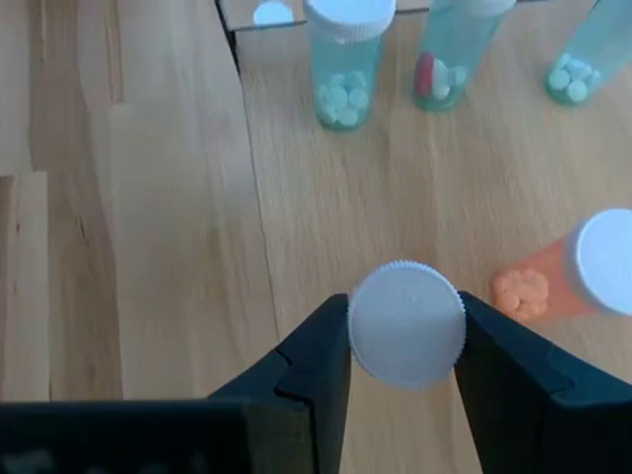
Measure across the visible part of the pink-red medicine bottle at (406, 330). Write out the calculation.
Physical span ≈ 2.7 cm
Endpoints: (406, 261), (406, 387)
Span in the image = 387 - 261 = 126 px
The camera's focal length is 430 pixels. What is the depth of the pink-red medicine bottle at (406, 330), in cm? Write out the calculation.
Distance = focal length * physical span / span in the image = 430 * 2.7 / 126 = 9.2 cm
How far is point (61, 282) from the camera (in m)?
0.287
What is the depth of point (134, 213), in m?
0.304
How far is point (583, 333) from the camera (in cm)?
15.9
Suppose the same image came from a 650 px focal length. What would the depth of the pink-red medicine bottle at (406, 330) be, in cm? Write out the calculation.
Distance = focal length * physical span / span in the image = 650 * 2.7 / 126 = 13.9 cm
